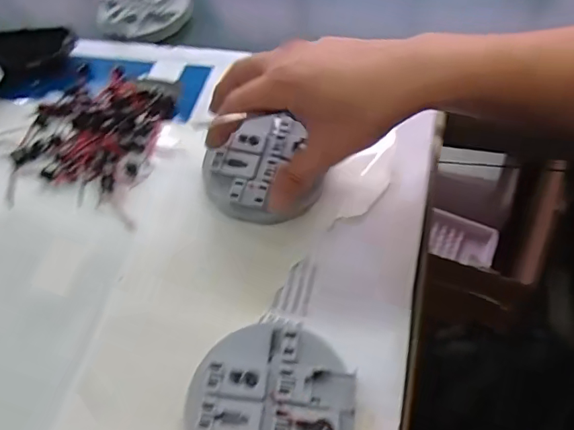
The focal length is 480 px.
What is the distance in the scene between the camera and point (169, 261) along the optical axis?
14.62 inches

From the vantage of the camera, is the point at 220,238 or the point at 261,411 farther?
the point at 220,238

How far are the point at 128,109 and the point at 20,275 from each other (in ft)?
0.559

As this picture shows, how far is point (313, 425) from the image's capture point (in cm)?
28.1

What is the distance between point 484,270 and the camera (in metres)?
0.735

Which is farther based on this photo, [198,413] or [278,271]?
[278,271]

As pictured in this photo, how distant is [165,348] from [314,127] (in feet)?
0.601

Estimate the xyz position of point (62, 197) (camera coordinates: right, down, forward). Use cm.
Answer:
(-19.2, -1.5, 41.4)

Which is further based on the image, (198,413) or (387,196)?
(387,196)

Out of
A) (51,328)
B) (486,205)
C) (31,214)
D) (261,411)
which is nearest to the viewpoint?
(261,411)

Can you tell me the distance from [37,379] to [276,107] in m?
0.246

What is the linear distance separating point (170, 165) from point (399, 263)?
0.210 metres

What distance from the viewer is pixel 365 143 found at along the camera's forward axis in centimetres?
31.4

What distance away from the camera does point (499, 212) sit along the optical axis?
1.107 metres

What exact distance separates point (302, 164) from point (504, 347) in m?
0.294

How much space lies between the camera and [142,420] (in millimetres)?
315

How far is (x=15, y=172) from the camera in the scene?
1.412 feet

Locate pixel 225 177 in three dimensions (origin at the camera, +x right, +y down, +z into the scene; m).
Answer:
(-0.049, -0.030, 0.387)

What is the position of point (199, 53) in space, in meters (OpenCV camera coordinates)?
(-0.091, -0.168, 0.504)

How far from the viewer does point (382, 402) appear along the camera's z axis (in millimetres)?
305

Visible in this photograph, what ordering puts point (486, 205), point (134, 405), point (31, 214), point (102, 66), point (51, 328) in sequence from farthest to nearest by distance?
point (486, 205)
point (102, 66)
point (31, 214)
point (51, 328)
point (134, 405)

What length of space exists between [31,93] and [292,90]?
320mm

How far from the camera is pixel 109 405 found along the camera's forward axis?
0.319 meters
